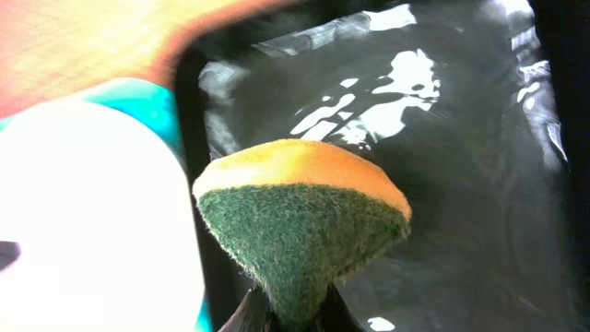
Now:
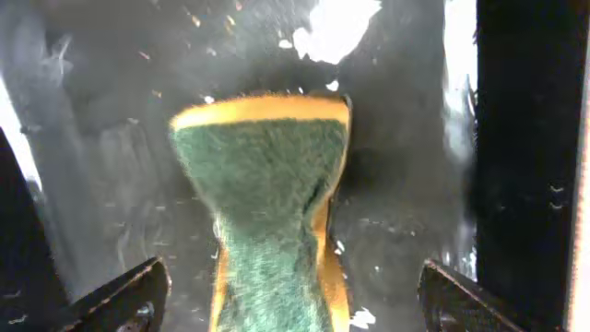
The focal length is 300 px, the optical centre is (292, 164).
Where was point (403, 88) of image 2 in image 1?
[486, 184]
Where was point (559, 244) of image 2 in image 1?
on the gripper
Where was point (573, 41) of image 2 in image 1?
out of view
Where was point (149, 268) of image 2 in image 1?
on the gripper
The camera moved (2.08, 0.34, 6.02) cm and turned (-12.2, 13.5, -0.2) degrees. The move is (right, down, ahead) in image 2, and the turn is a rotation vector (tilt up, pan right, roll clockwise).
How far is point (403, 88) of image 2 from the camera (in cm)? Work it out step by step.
In image 1: (486, 184)
Lens distortion: small
With the camera's turn undone = (486, 184) rotated by (12.2, -13.5, 0.2) degrees = (399, 121)
Shift in y = 121 − 88 = 33 px
Pixels from centre = 121 − 164 = -43 px
Depth = (focal length × move down − pixels from centre × move ahead) ÷ shift = (300 × 0.34 − (-43) × 6.02) ÷ 33 = (102 − (-258.86)) ÷ 33 = 360.86 ÷ 33 = 10.9 cm
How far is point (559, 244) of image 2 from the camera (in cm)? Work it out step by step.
In image 1: it moves with the camera, so can't triangulate
Estimated depth ≈ 8.1 cm
